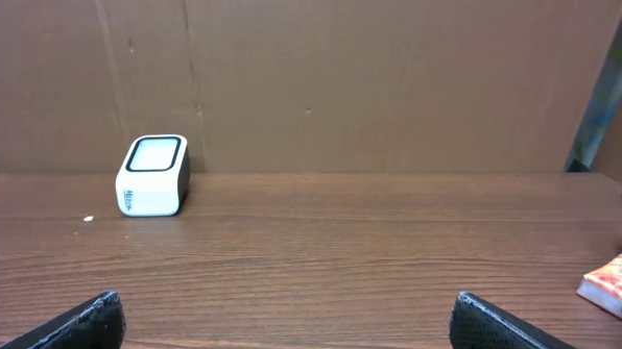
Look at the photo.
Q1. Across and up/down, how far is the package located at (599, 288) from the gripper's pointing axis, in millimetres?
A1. Right 310 millimetres, down 159 millimetres

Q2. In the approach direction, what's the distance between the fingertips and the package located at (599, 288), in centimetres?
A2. Approx. 19 centimetres

